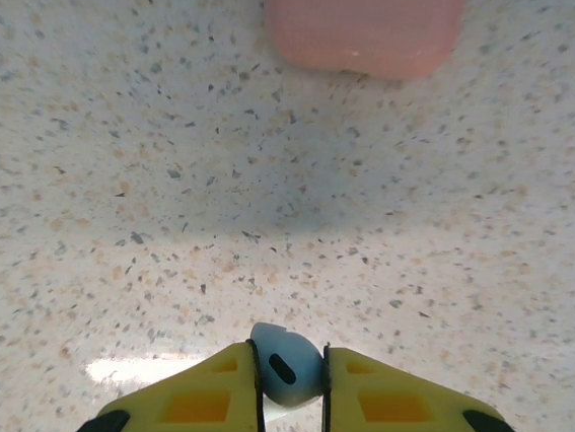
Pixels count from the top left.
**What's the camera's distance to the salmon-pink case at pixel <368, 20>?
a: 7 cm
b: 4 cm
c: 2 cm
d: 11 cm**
d: 11 cm

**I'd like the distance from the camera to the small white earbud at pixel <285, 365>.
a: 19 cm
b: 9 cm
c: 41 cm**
b: 9 cm

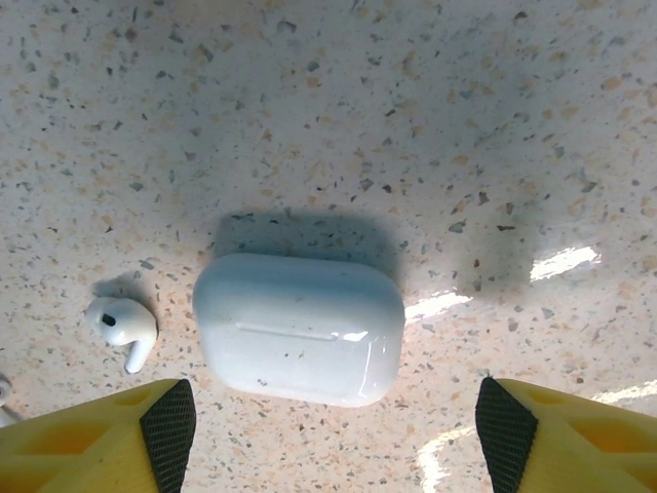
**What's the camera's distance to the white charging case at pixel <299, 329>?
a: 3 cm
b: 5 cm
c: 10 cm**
c: 10 cm

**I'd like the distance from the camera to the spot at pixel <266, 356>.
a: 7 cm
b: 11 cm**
b: 11 cm

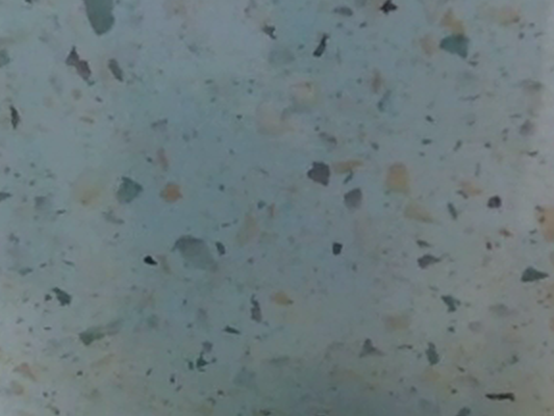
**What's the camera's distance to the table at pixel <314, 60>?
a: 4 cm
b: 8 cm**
b: 8 cm

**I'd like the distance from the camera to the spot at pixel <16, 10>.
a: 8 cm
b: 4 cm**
a: 8 cm

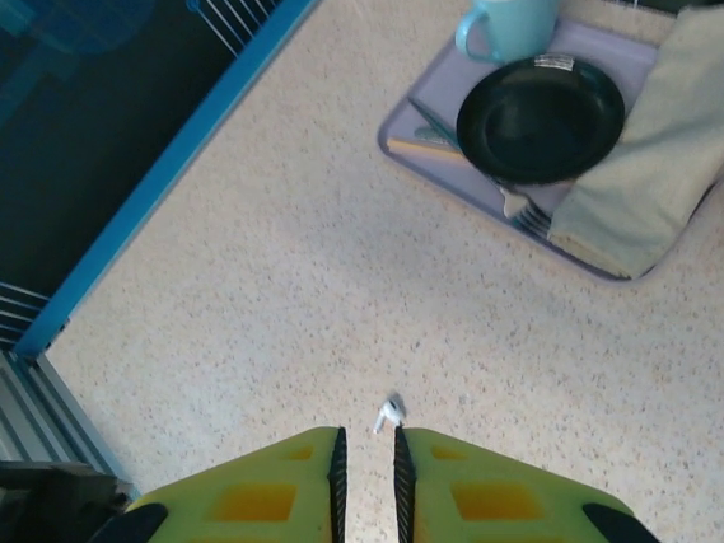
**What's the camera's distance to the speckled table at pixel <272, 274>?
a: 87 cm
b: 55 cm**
b: 55 cm

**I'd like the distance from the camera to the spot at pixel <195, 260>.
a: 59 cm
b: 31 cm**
a: 59 cm

